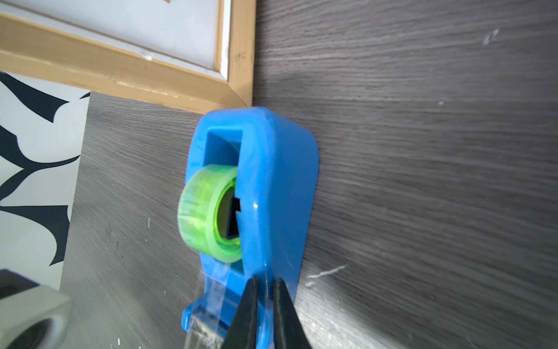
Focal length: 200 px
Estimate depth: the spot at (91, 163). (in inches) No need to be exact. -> 13 inches
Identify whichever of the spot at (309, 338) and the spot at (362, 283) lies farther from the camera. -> the spot at (362, 283)
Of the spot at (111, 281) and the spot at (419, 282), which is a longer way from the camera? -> the spot at (111, 281)
